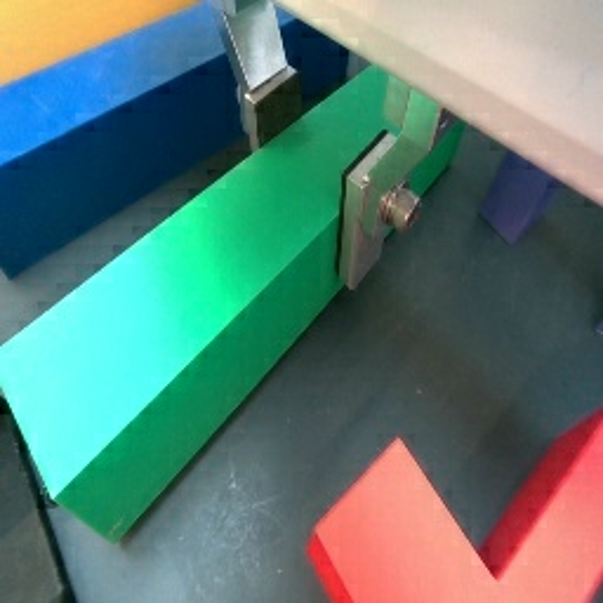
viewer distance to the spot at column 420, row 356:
0.146 m
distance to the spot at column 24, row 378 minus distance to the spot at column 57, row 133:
-0.038 m
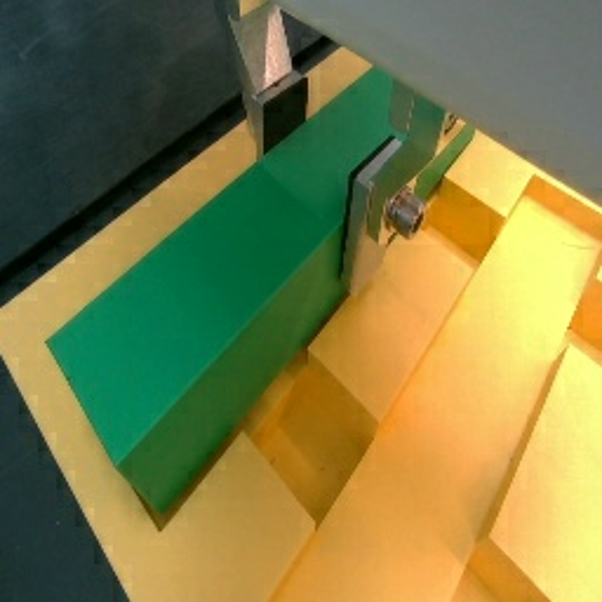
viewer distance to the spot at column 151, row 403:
0.092 m
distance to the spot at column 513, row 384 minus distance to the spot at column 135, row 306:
0.039 m
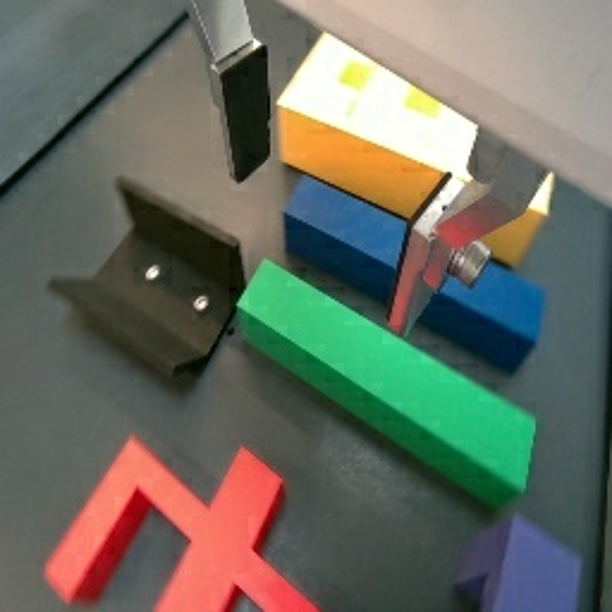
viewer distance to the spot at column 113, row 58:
0.442 m
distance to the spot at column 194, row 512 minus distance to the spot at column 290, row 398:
-0.062 m
